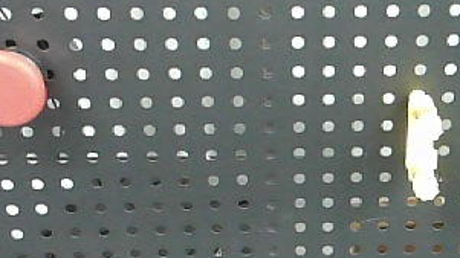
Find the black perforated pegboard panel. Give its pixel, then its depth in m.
(181, 151), 0.405 m
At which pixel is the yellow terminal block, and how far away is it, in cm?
(422, 156), 36.7 cm
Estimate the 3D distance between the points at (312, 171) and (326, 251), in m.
0.05
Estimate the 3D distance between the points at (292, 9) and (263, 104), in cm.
5.3
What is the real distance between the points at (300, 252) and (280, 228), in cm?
2.0
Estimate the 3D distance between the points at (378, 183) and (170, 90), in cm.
12.4
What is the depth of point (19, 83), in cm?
36.1
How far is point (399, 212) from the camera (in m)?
0.43
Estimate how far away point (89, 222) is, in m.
0.42
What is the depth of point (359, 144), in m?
0.41
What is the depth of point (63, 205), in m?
0.42
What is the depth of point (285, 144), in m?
0.41
